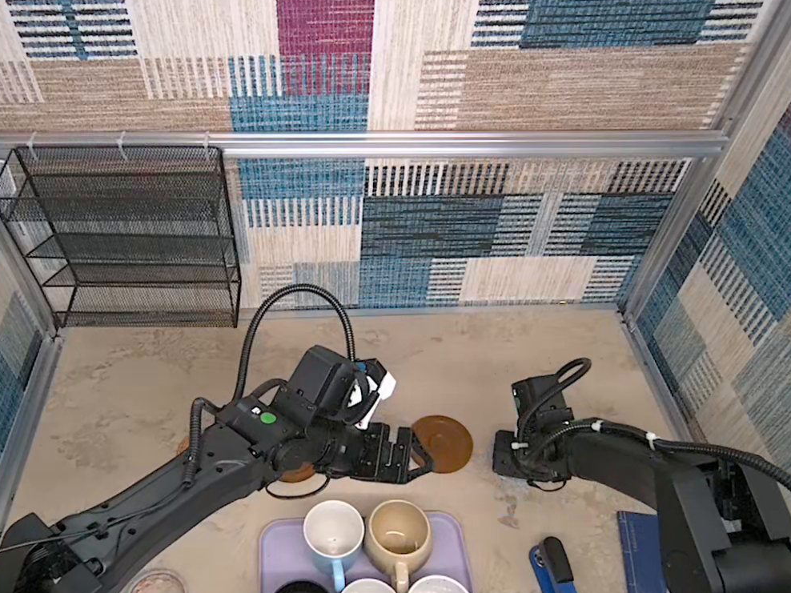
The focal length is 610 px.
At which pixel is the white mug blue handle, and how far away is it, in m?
(331, 530), 0.888 m
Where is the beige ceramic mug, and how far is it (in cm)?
(398, 538), 91.4 cm
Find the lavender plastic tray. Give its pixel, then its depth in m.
(286, 554), 0.903 m
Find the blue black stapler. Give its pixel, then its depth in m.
(557, 582), 0.839 m
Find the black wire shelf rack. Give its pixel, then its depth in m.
(142, 241), 1.133 m
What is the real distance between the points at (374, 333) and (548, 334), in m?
0.341
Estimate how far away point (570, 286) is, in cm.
123.3
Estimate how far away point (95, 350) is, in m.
1.192
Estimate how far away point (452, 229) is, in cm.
113.0
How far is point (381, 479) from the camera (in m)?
0.690
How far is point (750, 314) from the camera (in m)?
0.932
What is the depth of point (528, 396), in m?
0.821
